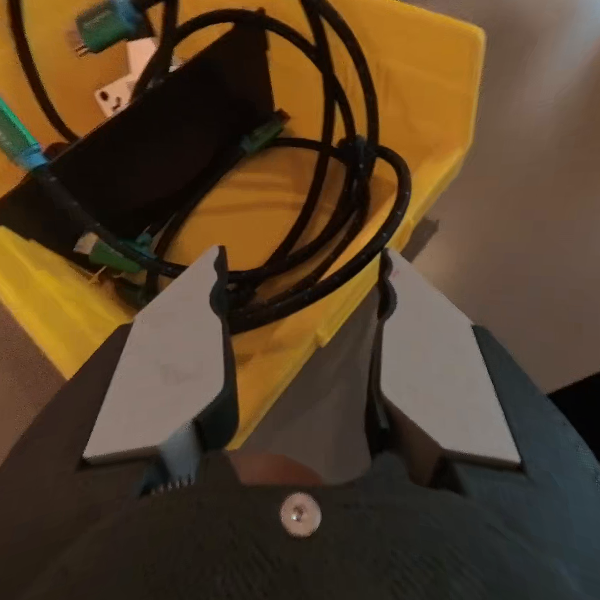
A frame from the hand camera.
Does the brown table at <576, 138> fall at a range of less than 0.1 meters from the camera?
no
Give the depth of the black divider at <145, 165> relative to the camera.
~0.210 meters
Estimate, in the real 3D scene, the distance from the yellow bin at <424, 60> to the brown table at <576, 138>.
~0.156 meters
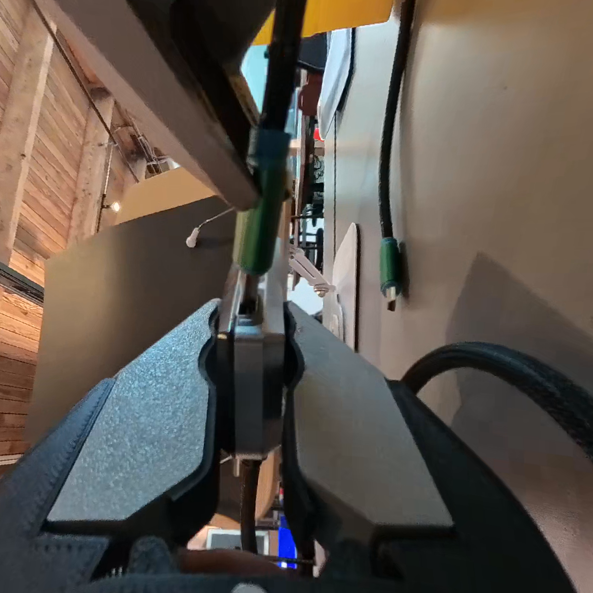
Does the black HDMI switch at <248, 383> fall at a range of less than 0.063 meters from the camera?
no
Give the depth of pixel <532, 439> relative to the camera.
~0.103 meters
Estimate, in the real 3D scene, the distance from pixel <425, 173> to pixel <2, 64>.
~4.747 meters
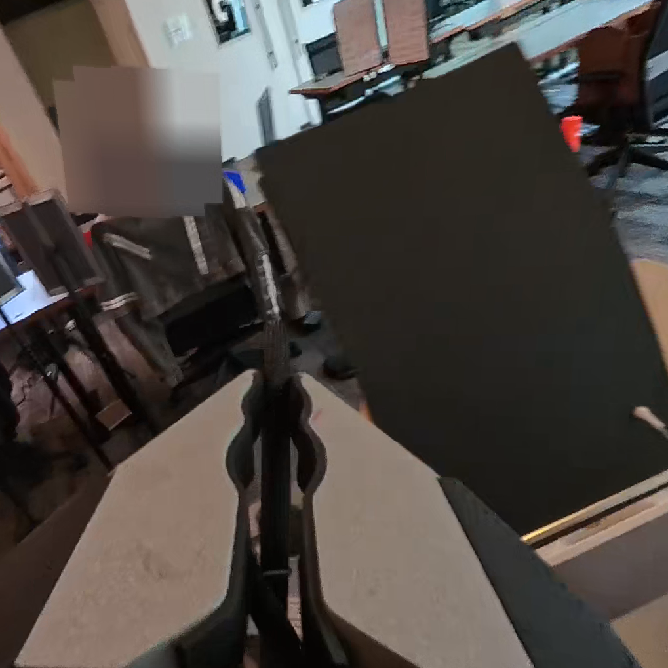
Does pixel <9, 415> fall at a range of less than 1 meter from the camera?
no
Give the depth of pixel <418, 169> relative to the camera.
~0.555 meters
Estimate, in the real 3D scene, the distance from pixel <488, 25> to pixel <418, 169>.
~4.987 meters
